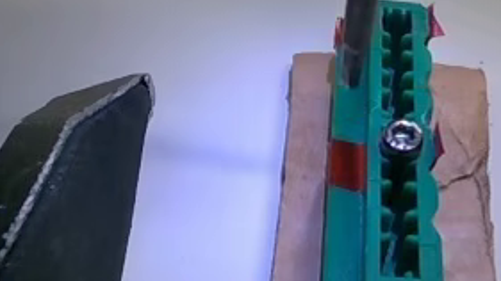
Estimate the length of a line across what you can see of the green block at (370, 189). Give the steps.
True size ≈ 1.4 cm
Opposite edges: (327, 192), (436, 187)
Apparent size = sqrt((436 - 327)^2 + (192 - 187)^2) = 109 px
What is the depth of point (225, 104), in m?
0.109
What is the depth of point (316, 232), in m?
0.093
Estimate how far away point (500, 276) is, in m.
0.092
